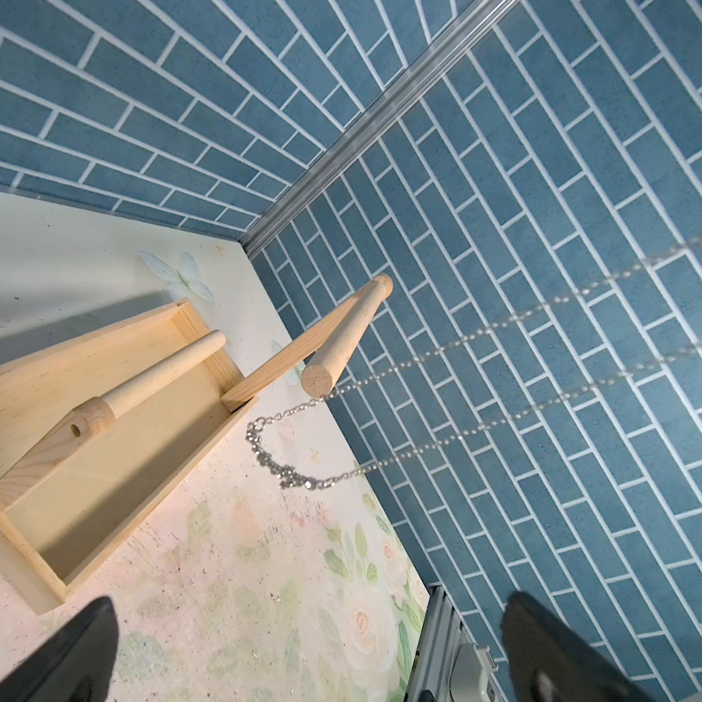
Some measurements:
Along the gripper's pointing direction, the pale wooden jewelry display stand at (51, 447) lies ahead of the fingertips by 11 cm.
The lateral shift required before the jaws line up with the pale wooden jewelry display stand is 14 cm left.
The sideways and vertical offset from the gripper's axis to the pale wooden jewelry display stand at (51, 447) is 14 cm left and 4 cm down.
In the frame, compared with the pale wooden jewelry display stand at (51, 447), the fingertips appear lower.
